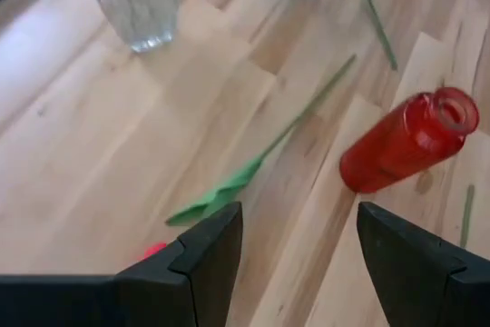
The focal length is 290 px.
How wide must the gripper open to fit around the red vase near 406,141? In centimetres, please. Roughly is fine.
I'd estimate 5 centimetres.
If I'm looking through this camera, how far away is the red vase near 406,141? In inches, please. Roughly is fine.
I'd estimate 8 inches.
